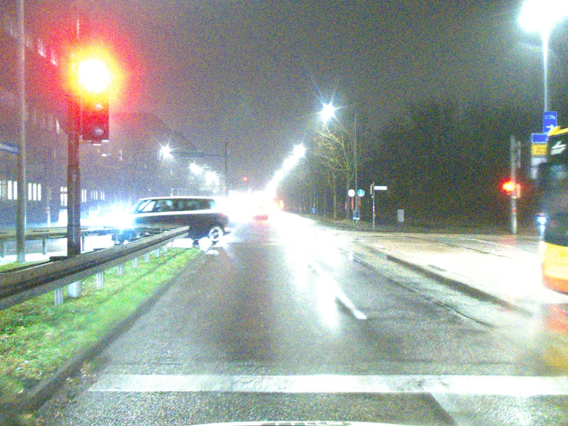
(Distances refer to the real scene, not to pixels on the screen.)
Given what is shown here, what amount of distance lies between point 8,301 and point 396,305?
621cm

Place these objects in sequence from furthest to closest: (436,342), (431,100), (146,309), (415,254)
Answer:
(431,100)
(415,254)
(146,309)
(436,342)

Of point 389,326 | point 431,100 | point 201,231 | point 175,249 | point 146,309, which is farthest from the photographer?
point 431,100

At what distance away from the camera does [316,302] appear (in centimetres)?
961

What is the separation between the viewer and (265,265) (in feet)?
50.5

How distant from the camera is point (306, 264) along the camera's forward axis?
51.4 feet

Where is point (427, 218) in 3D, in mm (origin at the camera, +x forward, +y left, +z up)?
(54952, -13758, -464)

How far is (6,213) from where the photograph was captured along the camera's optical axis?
5334cm

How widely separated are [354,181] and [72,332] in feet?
157

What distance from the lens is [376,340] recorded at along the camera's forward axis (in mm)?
6934

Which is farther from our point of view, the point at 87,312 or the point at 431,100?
the point at 431,100

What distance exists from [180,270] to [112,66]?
16.9 feet

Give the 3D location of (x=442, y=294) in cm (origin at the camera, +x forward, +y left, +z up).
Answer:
(1067, -294, -145)

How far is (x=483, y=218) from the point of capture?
1937 inches

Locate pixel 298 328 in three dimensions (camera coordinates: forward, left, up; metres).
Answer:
(7.62, -0.20, -1.46)

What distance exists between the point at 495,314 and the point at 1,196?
2087 inches

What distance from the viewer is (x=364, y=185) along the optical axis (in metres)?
52.9

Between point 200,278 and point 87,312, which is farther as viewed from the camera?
point 200,278

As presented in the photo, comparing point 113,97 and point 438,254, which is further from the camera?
point 438,254

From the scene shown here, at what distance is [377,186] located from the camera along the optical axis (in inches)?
1821

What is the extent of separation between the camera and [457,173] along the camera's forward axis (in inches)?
2470

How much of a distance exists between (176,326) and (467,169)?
1986 inches

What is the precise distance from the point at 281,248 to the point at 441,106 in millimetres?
53706
